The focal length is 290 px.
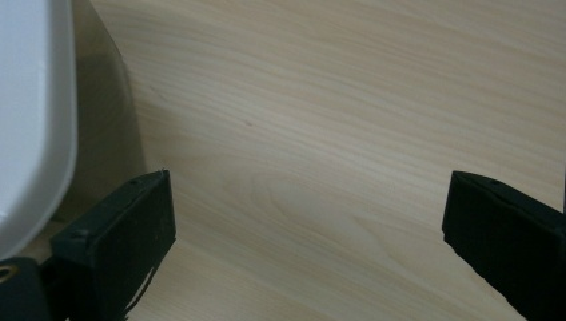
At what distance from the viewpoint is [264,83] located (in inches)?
10.41

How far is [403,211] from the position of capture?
0.218 metres

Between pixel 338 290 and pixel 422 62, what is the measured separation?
219 millimetres

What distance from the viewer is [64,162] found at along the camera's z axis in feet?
0.350

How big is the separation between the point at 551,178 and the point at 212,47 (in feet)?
1.024

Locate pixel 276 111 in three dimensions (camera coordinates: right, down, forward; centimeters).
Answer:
(-0.4, -4.3, 25.3)

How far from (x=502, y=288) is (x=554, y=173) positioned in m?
0.225

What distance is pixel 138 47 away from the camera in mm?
285

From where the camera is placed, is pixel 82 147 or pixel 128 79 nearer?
pixel 82 147

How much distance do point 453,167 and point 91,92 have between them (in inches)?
12.64

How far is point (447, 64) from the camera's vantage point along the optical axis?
273mm

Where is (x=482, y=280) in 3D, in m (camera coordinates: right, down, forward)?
(0.140, 0.083, 0.200)

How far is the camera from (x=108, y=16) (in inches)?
11.87

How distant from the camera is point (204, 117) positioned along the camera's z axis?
0.252 m

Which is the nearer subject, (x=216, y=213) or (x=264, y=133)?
(x=216, y=213)

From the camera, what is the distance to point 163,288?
0.200m

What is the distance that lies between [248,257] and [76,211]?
13.8cm

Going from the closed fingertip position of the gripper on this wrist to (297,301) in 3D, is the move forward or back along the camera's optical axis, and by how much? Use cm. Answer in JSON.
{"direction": "forward", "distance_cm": 8.4}

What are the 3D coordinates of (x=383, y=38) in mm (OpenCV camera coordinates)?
(101, -122, 285)

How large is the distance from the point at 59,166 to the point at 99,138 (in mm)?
160

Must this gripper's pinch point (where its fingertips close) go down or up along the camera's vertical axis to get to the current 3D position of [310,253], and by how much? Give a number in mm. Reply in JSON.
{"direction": "down", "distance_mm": 58}

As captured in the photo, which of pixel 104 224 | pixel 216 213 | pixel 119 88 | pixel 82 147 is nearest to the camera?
pixel 104 224

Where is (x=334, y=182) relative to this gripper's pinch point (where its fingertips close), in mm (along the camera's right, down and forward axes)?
(32, 8, 115)

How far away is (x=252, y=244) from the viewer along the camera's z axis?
0.691ft

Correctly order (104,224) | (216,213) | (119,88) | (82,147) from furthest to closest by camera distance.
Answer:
(119,88) → (82,147) → (216,213) → (104,224)

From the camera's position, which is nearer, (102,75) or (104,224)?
(104,224)

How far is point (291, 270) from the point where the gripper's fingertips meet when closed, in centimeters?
11.4
